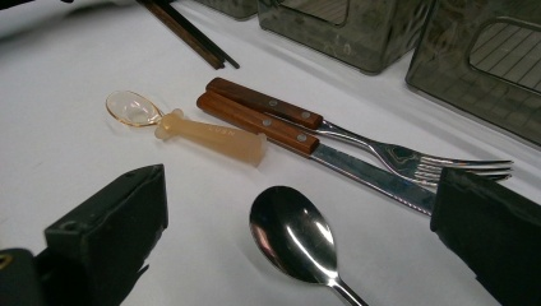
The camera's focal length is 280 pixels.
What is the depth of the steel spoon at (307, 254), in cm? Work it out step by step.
Physical span ~ 2.9 cm
Opposite edges: (284, 273), (332, 234)
Apparent span = sqrt((332 - 284)**2 + (273 - 234)**2) = 62 px
Depth = focal length * physical span / apparent span = 280 * 2.9 / 62 = 13.1 cm
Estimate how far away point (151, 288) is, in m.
0.131
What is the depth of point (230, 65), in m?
0.254
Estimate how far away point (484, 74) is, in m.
0.167
